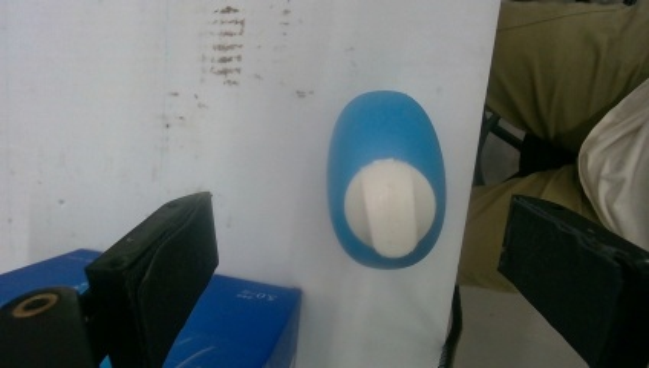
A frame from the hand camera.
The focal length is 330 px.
Point [35, 244] is how far from the camera?
A) 14.3 inches B) 34.6 inches C) 22.2 inches D) 53.8 inches
Answer: A
How far is point [557, 34] from point [485, 241]?
A) 15.1 inches B) 10.1 inches
Answer: B
What's the depth to point [349, 25]?
A) 19.9 inches B) 11.7 inches
Answer: B
Work out how far point [146, 17] is from the camera's viewpoint.
A) 6.4 inches B) 3.2 inches C) 12.7 inches
Answer: C
